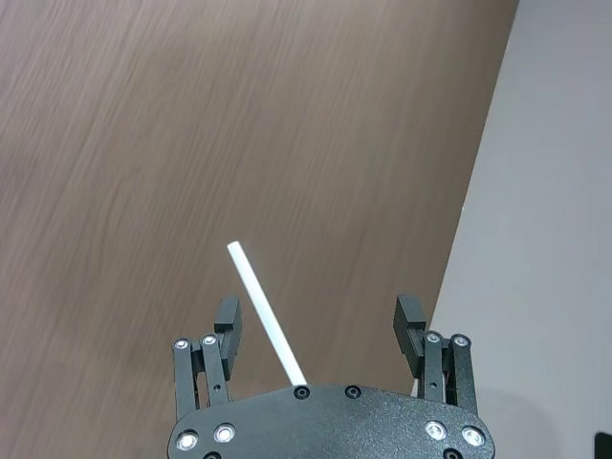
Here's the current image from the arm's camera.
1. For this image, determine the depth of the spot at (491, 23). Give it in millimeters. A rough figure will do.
About 661 mm.
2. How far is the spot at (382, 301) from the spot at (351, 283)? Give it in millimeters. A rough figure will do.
About 89 mm.
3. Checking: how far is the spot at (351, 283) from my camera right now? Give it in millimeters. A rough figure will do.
About 559 mm.
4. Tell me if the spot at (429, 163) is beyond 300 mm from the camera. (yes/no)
Yes.
